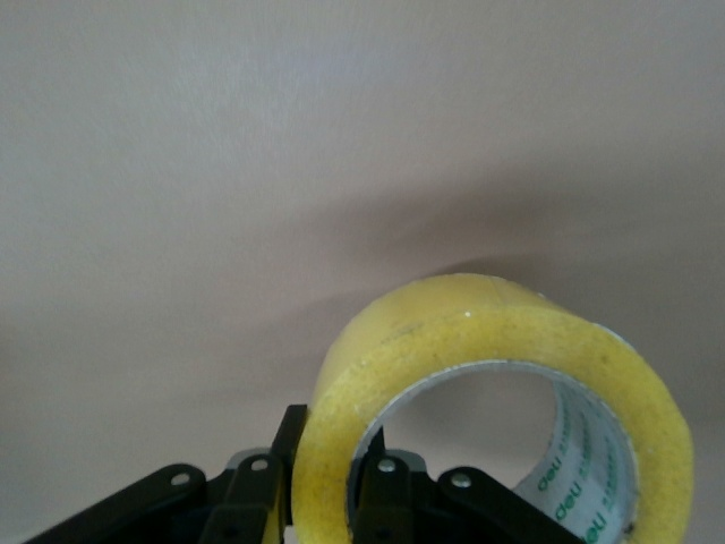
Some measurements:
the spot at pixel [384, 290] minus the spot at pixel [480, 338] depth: 107 mm
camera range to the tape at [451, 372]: 111 mm
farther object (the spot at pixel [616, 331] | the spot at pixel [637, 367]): the spot at pixel [616, 331]
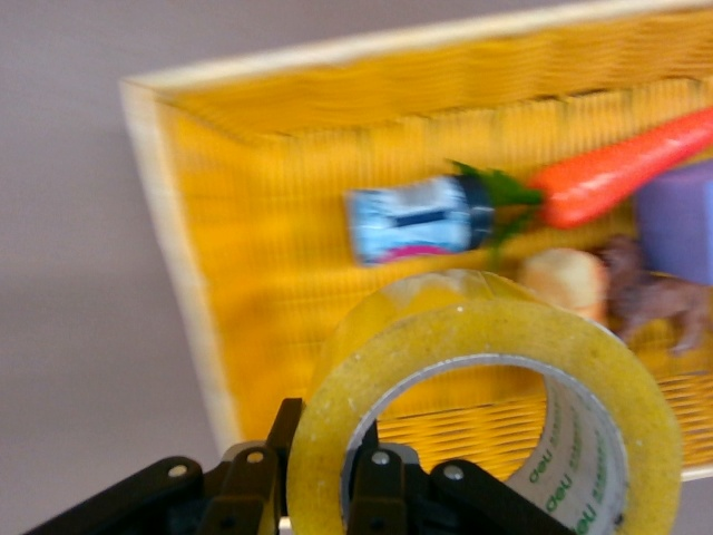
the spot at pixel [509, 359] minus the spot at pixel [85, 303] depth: -175 mm
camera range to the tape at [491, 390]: 292 mm
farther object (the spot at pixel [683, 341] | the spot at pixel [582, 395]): the spot at pixel [683, 341]
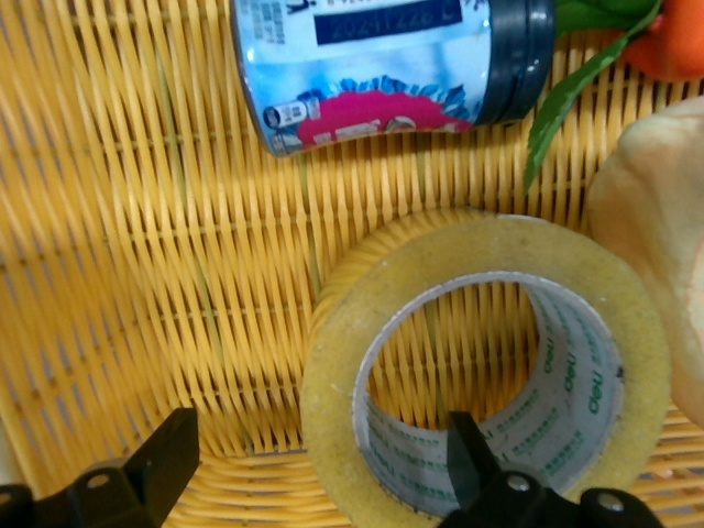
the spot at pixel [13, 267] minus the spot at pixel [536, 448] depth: -27 mm
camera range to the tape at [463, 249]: 116 mm
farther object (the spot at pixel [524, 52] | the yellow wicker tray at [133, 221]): the yellow wicker tray at [133, 221]
